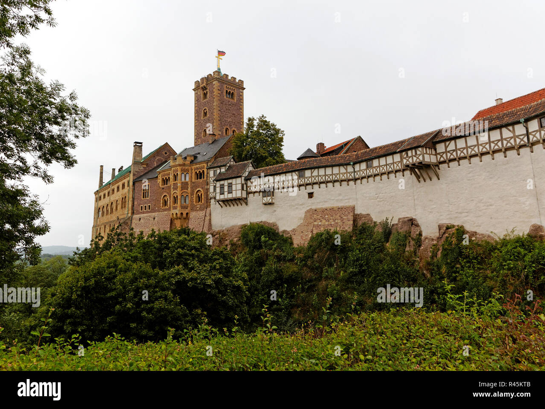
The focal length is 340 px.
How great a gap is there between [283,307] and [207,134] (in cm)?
3384

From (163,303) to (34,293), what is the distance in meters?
17.7

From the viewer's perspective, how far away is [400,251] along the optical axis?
79.0 feet

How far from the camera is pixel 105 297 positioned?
16.1 metres

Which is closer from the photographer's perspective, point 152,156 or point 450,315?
point 450,315

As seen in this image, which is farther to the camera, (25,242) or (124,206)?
(124,206)

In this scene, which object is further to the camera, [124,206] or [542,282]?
[124,206]

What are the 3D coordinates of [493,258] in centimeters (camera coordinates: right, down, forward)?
(1196, 293, 1859)

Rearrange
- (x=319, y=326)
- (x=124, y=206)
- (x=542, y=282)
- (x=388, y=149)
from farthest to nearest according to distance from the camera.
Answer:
(x=124, y=206) > (x=388, y=149) > (x=542, y=282) > (x=319, y=326)

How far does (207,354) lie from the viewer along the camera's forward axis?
7186 mm

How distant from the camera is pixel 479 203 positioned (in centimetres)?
2074

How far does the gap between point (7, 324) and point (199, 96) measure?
46.9 m

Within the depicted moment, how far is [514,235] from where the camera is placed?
18.7 m

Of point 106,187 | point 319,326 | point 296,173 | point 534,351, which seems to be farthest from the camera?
point 106,187

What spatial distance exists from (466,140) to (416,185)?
4273 millimetres

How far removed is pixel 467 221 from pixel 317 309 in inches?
452

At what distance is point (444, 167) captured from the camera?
22.7 meters

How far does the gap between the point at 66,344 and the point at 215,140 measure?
43.8m

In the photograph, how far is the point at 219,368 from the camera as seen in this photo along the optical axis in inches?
246

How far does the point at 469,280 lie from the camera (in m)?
18.5

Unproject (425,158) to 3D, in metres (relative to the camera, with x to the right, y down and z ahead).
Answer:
(10.17, -3.02, 22.74)

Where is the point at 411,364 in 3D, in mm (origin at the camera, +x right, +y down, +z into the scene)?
(2574, 2957, 6360)

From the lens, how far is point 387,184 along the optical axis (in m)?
26.2
